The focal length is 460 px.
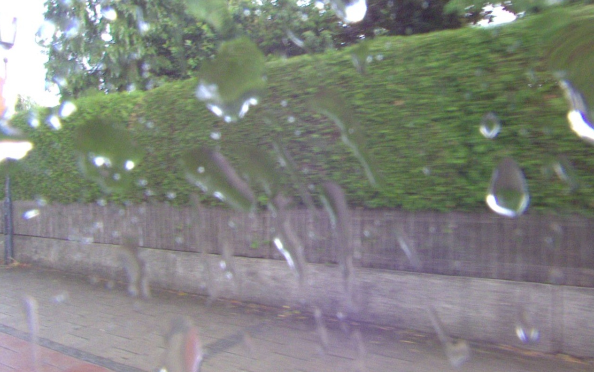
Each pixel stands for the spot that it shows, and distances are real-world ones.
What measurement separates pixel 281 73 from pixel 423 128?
167cm

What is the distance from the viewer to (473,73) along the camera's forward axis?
3.67 metres

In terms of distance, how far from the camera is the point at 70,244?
7.20 meters

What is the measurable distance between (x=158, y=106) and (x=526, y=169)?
4.37m

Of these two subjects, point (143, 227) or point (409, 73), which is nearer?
point (409, 73)

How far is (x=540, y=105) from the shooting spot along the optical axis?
3.42 metres

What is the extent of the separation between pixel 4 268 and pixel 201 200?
4548 mm

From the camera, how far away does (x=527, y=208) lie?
3.50 m

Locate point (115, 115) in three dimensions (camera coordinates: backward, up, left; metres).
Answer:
(-6.51, 0.94, 2.50)

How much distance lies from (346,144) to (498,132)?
1357mm

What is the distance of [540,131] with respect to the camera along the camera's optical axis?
339 centimetres

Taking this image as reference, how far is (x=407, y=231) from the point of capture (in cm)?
417

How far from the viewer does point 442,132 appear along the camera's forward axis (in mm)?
3838

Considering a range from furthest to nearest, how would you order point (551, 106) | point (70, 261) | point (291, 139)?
point (70, 261)
point (291, 139)
point (551, 106)

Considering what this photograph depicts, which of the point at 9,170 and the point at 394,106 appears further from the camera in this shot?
the point at 9,170

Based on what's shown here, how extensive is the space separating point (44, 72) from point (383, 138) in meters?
9.51

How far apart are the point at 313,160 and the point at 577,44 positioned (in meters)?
2.39

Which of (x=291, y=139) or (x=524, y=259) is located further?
(x=291, y=139)

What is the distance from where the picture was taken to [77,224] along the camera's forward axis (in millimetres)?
7140

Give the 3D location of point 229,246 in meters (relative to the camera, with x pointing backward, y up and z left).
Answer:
(-5.32, -0.67, 0.76)

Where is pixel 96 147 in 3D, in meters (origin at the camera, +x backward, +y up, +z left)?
(-6.73, 0.53, 2.86)

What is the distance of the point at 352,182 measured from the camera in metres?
4.33

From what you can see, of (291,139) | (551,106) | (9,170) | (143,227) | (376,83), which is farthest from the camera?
(9,170)
